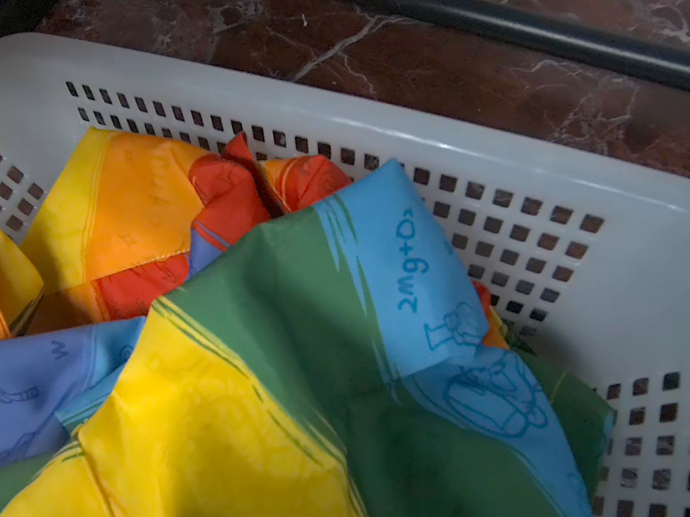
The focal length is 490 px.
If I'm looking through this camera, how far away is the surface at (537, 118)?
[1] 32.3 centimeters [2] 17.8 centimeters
1
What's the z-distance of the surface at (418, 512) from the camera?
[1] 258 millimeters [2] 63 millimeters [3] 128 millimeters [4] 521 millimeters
3
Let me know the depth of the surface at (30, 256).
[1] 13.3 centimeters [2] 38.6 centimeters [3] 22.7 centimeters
3
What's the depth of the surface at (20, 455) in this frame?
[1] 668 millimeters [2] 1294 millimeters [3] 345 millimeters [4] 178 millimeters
4
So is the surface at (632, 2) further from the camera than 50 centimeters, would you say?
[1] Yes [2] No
2
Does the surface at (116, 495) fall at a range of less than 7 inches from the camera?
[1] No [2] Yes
2
